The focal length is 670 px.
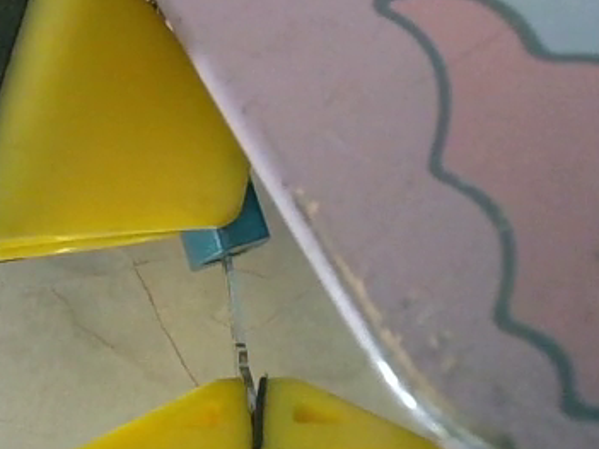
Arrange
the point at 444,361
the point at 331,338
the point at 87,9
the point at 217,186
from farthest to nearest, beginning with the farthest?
the point at 331,338, the point at 217,186, the point at 87,9, the point at 444,361

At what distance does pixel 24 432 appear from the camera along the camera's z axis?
0.136 metres

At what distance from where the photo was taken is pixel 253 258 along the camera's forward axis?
0.133m

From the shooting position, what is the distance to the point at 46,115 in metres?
0.065

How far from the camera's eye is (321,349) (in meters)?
0.123

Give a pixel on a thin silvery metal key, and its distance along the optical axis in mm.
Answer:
(241, 344), 124 mm

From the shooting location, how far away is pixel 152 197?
7.9 cm

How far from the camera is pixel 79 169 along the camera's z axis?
0.069 metres

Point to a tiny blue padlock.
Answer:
[222, 243]

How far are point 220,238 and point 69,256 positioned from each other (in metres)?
0.066

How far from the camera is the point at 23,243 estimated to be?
0.229 ft

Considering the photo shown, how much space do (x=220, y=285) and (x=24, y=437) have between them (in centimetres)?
5.1

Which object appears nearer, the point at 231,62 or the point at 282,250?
the point at 231,62

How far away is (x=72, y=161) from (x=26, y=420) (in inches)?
3.52

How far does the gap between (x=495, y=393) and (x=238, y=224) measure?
0.062 meters

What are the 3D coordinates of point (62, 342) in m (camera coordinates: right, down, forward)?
(-0.050, 0.025, 0.141)

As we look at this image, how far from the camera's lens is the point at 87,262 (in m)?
0.146

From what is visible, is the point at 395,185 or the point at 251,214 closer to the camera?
the point at 395,185

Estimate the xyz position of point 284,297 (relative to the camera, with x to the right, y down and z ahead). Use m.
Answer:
(-0.003, 0.014, 0.129)
